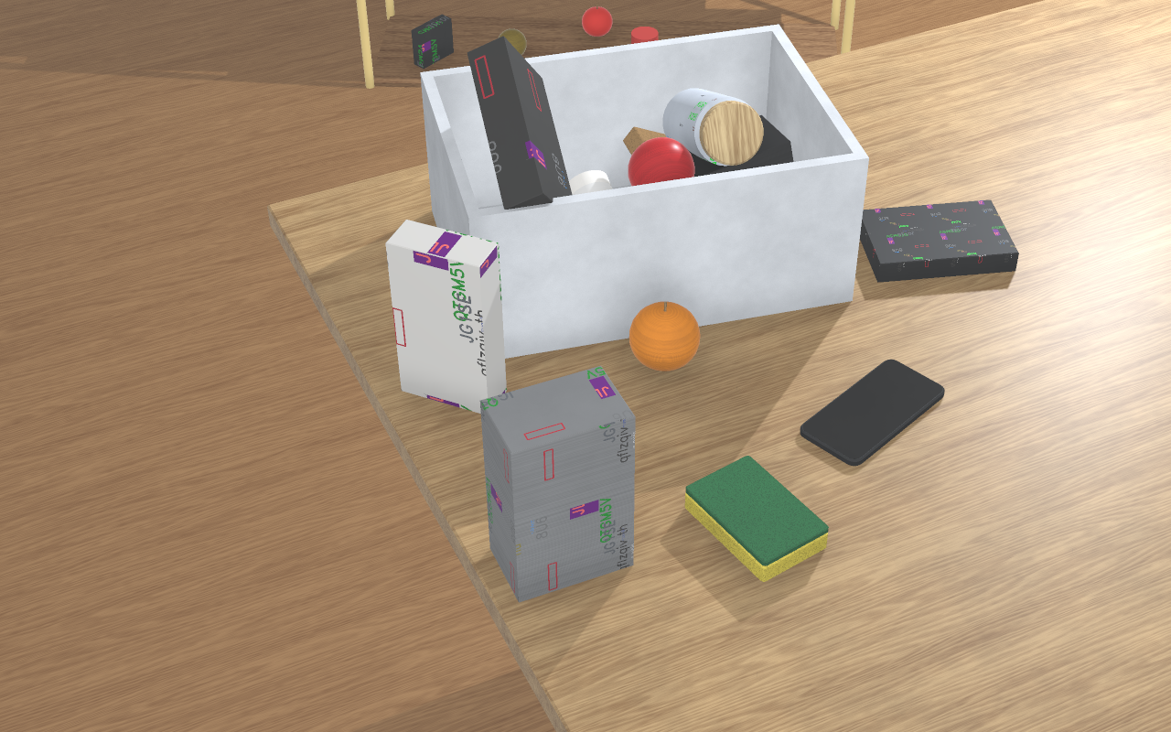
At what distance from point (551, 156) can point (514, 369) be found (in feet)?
0.673

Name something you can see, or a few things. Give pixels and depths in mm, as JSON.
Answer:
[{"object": "sponge", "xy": [756, 518], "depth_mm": 1421}]

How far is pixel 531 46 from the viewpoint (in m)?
3.278

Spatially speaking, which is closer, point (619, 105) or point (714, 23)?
point (619, 105)

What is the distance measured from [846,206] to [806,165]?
0.222ft

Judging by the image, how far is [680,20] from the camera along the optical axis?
3365 millimetres

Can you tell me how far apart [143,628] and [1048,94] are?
4.290ft

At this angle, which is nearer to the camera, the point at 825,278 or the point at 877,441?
the point at 877,441

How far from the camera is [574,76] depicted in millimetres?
1733

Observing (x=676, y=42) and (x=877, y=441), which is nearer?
(x=877, y=441)

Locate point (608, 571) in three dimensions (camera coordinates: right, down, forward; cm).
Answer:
(1.9, 17.1, 140.7)

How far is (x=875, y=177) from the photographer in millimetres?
1850

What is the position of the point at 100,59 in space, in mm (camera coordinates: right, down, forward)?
(-942, -596, 3275)

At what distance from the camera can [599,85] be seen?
68.79 inches

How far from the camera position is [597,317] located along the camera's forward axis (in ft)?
5.308

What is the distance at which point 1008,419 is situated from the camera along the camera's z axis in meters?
1.549

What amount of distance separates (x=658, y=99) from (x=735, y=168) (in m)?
0.197

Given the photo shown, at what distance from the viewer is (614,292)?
1603 mm
